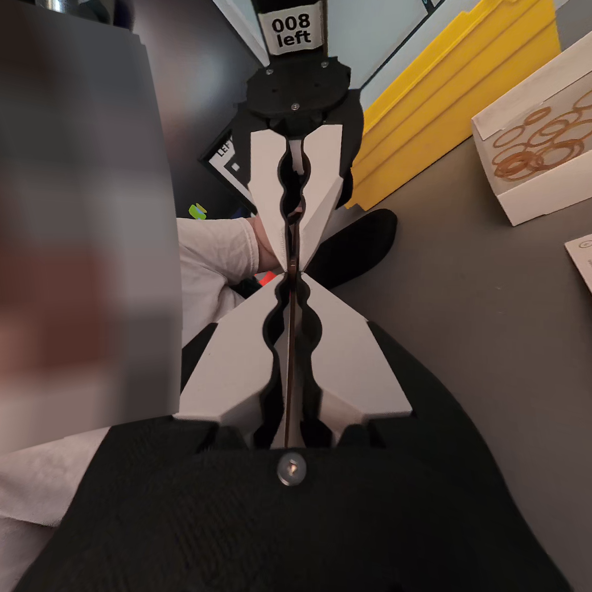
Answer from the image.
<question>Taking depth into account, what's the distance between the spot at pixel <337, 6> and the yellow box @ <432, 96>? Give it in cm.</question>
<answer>262.8</answer>
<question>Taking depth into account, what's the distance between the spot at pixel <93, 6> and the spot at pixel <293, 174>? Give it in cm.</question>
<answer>179.9</answer>
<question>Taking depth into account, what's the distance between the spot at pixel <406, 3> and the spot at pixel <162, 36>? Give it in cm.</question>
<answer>188.0</answer>
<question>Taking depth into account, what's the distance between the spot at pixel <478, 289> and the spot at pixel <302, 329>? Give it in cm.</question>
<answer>15.9</answer>
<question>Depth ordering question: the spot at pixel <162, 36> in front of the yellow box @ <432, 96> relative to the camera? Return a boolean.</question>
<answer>false</answer>
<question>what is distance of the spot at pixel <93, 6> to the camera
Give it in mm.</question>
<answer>1135</answer>
